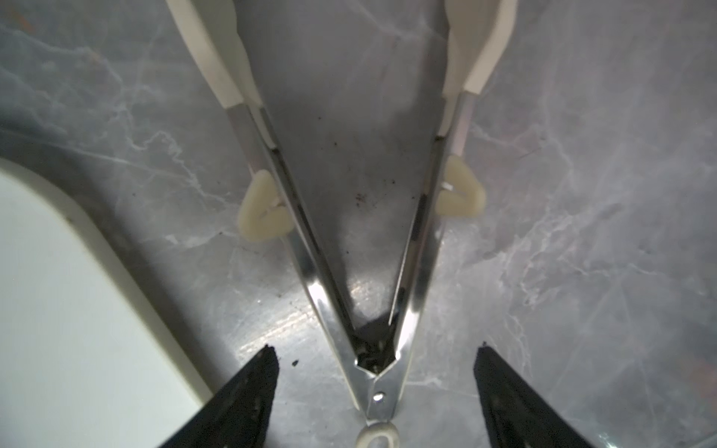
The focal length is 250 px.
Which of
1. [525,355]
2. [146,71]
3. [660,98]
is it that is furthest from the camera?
[525,355]

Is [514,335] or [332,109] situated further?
[514,335]

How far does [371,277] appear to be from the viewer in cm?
11.9

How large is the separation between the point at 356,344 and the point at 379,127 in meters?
0.095

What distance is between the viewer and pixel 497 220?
11.9 cm

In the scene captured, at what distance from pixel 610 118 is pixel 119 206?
0.208 metres

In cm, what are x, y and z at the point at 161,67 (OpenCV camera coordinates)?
(-7.5, -4.9, 8.7)

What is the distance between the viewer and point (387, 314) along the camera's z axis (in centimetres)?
12.5

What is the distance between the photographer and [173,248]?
103 millimetres

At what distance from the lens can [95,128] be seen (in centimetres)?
8.9

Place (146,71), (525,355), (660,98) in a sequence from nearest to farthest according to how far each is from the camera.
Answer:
(146,71), (660,98), (525,355)

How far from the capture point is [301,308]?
118mm

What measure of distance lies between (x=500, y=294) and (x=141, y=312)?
0.519 feet

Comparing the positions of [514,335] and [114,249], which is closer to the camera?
[114,249]

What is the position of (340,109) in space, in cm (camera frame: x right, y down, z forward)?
(-1.4, -3.9, 9.8)

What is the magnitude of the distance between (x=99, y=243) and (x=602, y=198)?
0.214 meters

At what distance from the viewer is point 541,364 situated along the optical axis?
5.76 inches

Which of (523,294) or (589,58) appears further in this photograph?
(523,294)

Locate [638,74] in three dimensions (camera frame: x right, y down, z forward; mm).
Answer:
(115, -58, 109)

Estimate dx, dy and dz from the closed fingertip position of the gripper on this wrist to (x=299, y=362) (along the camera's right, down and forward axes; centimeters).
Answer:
(-3.7, 1.8, 3.1)

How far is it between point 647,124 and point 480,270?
0.323ft

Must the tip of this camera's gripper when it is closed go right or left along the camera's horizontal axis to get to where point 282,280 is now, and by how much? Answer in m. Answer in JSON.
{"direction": "left", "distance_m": 0.041}

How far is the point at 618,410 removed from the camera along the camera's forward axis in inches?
6.53

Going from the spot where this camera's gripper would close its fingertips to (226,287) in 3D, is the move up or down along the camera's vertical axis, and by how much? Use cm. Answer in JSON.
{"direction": "up", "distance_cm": 2.1}

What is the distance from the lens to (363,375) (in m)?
0.122

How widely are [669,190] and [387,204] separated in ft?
0.473

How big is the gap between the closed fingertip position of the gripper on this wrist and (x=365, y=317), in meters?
0.030
